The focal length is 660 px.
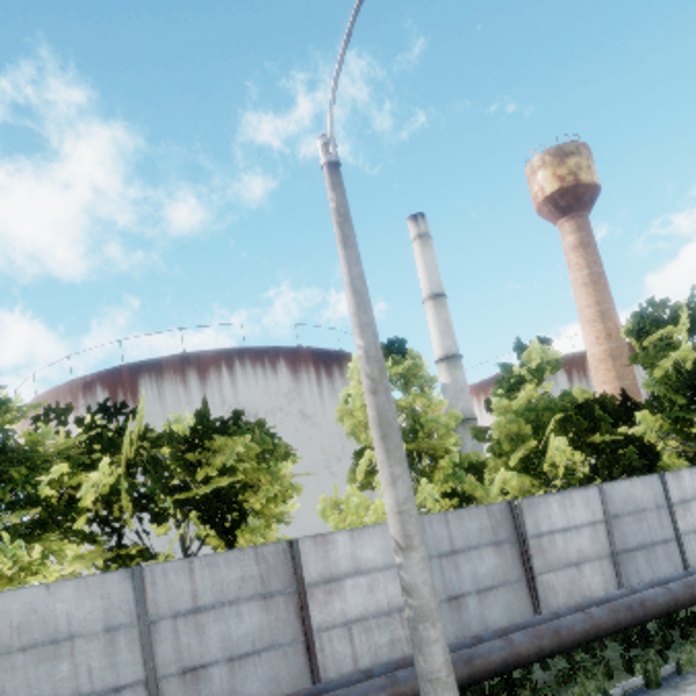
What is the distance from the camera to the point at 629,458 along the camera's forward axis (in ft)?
70.9

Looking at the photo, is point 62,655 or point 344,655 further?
point 344,655

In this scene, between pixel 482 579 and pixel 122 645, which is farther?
pixel 482 579

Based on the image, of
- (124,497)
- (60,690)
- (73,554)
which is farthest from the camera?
(73,554)

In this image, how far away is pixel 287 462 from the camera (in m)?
16.6

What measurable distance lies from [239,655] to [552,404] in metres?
18.9

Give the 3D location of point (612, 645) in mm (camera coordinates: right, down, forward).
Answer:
(6088, 6876, 13967)

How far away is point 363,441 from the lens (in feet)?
59.0

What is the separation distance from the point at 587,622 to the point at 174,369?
7356cm

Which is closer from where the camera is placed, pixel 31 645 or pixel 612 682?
pixel 31 645

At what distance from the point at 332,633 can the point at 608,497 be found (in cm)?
880

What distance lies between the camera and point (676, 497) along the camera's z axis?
59.4ft

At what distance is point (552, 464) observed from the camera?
20270 millimetres

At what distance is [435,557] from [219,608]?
4.91 meters

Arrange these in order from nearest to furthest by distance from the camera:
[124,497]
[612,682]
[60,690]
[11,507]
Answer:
[60,690] < [612,682] < [11,507] < [124,497]

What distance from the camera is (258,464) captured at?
15739 mm

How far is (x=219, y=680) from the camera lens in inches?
427

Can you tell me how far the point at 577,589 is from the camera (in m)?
15.1

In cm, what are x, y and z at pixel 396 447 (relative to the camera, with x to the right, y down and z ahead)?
(63, 135, 840)

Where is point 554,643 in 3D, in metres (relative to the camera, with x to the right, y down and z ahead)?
(3.64, 5.23, 10.74)

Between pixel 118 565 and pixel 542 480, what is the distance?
12.7 m

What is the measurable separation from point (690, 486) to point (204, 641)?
14768mm

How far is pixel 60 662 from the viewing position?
32.5ft
